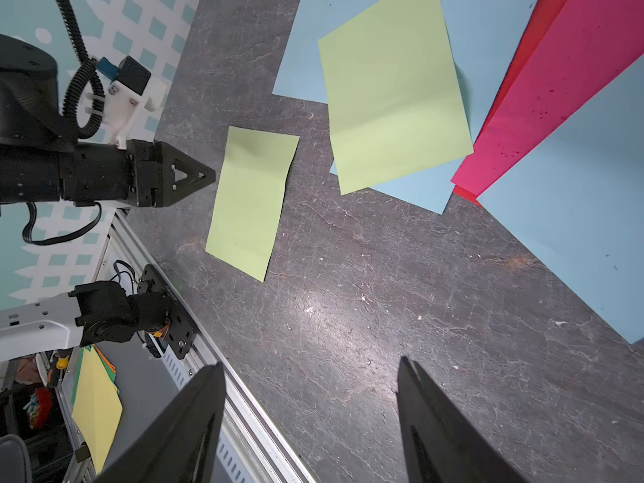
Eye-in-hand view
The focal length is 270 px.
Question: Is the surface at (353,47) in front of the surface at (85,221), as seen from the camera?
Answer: Yes.

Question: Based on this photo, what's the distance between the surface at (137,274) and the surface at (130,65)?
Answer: 447 mm.

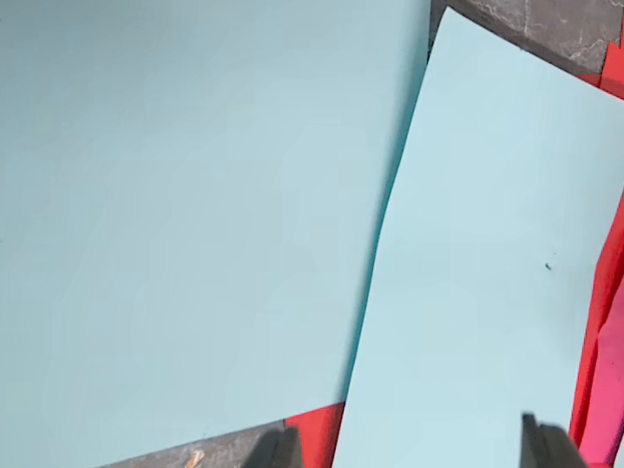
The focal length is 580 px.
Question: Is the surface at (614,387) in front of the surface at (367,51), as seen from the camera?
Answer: No.

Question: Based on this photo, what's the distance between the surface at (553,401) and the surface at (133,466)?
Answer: 196 mm.

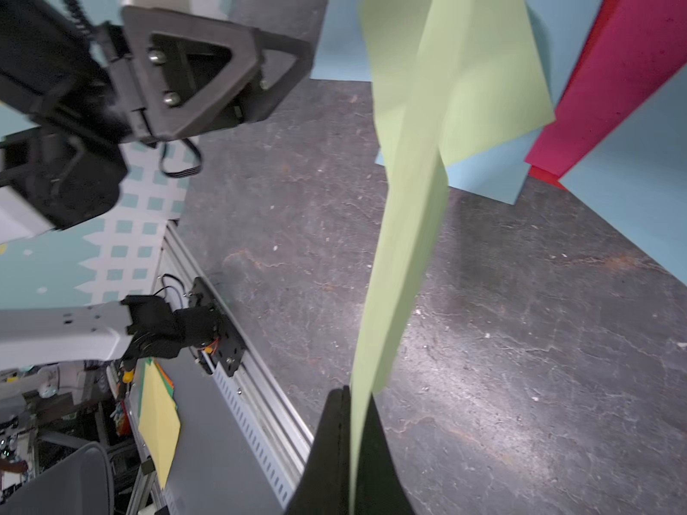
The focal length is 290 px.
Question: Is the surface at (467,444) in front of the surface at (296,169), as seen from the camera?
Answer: Yes.

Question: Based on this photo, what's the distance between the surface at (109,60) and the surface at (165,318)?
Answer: 355 mm.

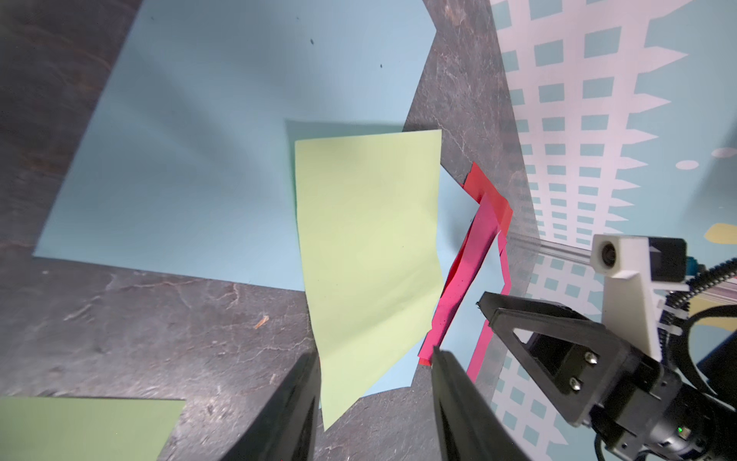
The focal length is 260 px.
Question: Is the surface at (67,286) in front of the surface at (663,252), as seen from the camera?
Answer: Yes.

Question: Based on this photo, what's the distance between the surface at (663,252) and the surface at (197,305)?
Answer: 313 mm.

